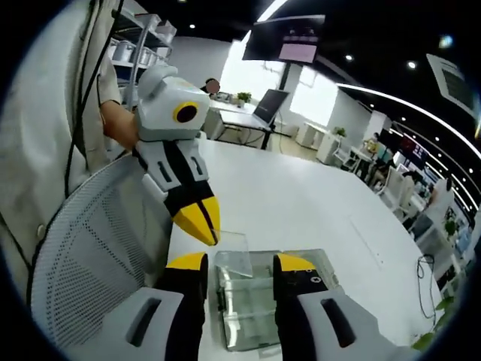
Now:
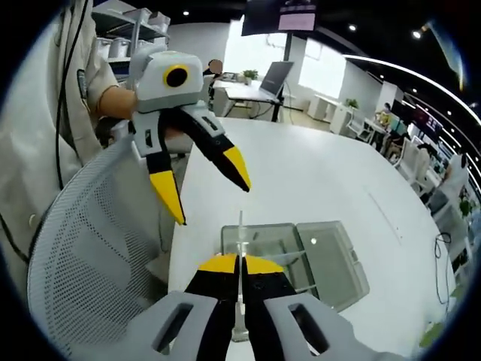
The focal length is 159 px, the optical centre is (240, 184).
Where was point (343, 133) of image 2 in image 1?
[329, 162]
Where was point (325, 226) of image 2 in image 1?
[309, 253]
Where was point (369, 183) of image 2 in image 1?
[351, 213]
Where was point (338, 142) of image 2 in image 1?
[325, 172]
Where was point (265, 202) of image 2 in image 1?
[253, 229]
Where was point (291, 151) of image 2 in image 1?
[279, 181]
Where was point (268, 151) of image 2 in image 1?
[257, 180]
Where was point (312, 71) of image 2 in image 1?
[304, 98]
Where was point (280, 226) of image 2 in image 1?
[268, 253]
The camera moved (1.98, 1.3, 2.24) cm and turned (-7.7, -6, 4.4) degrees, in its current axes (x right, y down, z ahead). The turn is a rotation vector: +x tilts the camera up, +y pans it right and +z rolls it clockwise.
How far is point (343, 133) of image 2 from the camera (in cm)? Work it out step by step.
Same point in image 1: (329, 162)
Lens distortion: too large to triangulate
Depth ≈ 295.2 cm
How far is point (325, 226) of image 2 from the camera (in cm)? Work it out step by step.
Same point in image 1: (309, 253)
Lens distortion: too large to triangulate
Depth ≈ 26.0 cm
